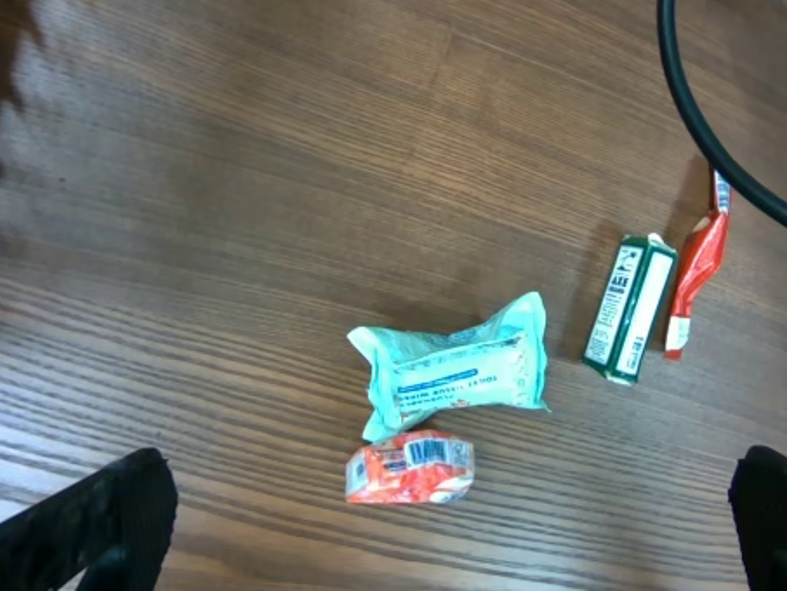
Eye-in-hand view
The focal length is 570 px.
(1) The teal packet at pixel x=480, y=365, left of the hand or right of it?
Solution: Right, no doubt.
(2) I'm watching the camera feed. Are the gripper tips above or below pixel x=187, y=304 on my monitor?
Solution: In the camera image, the gripper tips are below pixel x=187, y=304.
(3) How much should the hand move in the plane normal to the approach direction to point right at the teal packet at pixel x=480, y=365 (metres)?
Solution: To center the teal packet at pixel x=480, y=365 on the tool axis, the gripper moves 0.014 metres right and 0.122 metres down.
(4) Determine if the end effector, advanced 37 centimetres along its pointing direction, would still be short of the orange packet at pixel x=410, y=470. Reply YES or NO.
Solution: NO.
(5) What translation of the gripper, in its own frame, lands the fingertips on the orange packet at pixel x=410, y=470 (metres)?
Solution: It's 0.027 metres left, 0.172 metres down and 0.176 metres forward.
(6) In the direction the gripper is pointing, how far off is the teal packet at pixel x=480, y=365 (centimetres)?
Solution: Around 20.9 centimetres to go.
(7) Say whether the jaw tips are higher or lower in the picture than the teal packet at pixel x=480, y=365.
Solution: In the picture, the jaw tips appear lower than the teal packet at pixel x=480, y=365.
